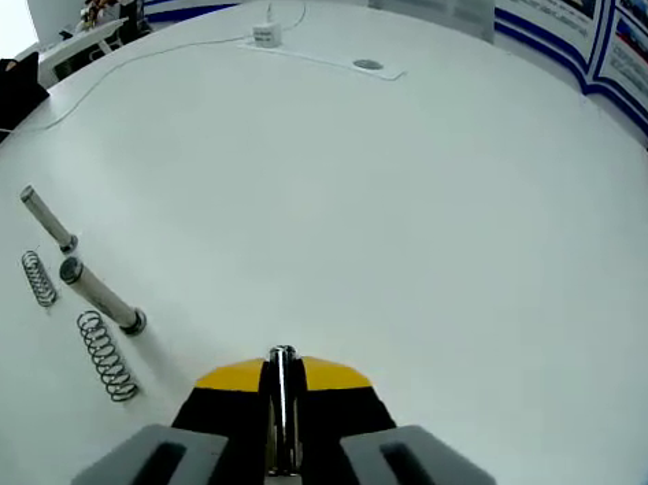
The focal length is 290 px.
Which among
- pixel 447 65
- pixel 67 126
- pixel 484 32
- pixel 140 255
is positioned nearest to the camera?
pixel 140 255

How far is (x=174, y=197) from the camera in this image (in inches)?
7.01

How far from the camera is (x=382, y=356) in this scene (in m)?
0.127

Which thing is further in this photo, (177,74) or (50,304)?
(177,74)

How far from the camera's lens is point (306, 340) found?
13.0 centimetres

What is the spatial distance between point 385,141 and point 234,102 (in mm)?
157

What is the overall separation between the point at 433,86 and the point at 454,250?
24.9 cm

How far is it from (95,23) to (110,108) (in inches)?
98.55

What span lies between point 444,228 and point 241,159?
0.151 meters

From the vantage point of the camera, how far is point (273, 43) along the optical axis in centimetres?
35.8

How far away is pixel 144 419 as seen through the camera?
97 mm

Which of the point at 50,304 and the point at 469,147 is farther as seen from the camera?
the point at 469,147

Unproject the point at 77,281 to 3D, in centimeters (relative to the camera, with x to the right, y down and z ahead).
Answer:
(-9.3, 1.7, 8.0)

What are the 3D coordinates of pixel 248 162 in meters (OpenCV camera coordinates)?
(-0.055, -0.059, 0.201)

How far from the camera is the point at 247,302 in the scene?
0.457ft

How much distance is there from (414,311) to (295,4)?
979 mm

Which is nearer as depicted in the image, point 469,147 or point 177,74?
point 469,147

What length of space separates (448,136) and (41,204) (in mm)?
326

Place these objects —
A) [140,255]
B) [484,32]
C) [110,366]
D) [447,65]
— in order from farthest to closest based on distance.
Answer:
[484,32]
[447,65]
[140,255]
[110,366]

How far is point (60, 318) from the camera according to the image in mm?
118

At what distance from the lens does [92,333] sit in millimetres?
116

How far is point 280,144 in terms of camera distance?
215 mm

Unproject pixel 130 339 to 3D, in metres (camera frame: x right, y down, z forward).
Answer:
(-0.098, 0.053, 0.120)
